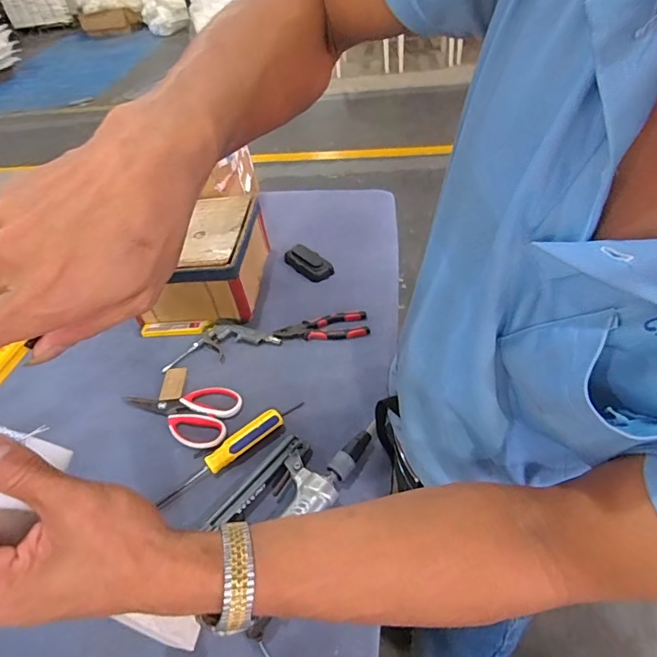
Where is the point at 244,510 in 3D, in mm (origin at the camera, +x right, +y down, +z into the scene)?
(-102, 222, 553)

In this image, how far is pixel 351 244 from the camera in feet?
3.24

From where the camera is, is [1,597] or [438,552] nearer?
[1,597]

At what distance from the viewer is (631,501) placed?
8.97 inches

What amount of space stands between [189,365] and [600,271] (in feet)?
2.13

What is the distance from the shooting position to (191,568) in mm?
241

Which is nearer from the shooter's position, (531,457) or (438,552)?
(438,552)

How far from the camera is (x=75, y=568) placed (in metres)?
0.22

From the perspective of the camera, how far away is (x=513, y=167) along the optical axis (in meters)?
0.26

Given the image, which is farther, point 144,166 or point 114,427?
point 114,427

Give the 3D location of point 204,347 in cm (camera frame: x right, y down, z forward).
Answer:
(-20.9, 3.2, 76.7)

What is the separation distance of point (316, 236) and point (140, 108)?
0.78m

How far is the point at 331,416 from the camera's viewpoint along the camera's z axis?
0.65 m

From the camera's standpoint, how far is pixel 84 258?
204mm

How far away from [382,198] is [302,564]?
95.2cm

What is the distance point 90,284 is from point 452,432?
11.70 inches

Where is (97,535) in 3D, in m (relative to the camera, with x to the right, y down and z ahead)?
(-0.115, 0.103, 0.226)

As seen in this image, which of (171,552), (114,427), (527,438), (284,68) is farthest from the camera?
(114,427)

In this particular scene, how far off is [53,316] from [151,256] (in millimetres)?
51

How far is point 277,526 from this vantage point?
0.28 metres

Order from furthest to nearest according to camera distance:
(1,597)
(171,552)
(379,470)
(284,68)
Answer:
1. (379,470)
2. (284,68)
3. (171,552)
4. (1,597)

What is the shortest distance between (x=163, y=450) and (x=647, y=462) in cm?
58.2

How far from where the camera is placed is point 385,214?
1.06 m
